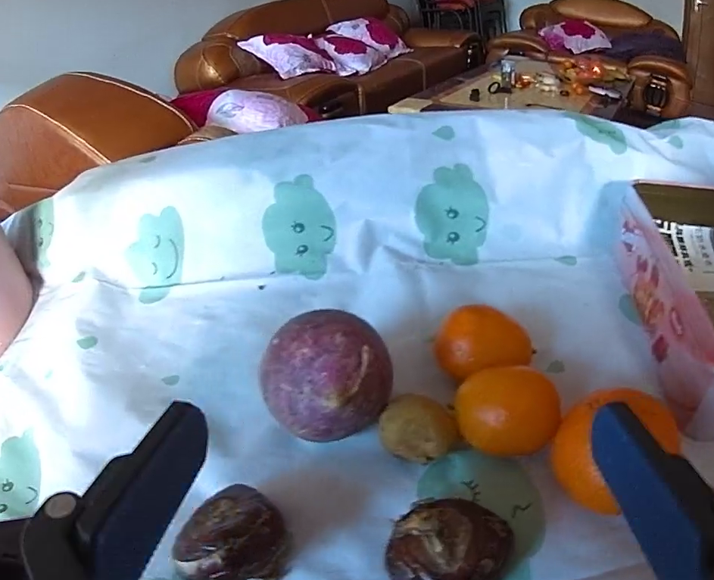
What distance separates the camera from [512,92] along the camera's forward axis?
168.0 cm

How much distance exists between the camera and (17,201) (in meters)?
1.27

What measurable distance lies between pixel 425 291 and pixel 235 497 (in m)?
0.15

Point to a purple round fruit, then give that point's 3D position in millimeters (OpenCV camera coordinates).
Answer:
(325, 374), at (-11, 28, 154)

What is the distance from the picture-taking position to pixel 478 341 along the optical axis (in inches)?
7.01

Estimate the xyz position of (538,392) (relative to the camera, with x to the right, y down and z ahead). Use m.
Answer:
(0.064, 0.037, 0.153)

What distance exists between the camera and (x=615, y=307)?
0.22 m

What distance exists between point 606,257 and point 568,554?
0.626 feet

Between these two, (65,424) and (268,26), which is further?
(268,26)

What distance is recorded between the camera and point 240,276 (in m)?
0.28

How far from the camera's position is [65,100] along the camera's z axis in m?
0.95

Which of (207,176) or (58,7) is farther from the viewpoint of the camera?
(58,7)

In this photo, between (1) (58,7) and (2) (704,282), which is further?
(1) (58,7)

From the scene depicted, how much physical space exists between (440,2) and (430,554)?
13.788 feet

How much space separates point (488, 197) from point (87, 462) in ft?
0.84

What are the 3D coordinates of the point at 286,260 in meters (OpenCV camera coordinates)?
(-0.042, -0.018, 0.276)

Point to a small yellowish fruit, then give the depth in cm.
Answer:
[416,427], 15.7 cm

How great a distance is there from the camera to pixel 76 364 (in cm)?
21.5

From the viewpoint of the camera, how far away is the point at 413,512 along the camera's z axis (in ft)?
0.43
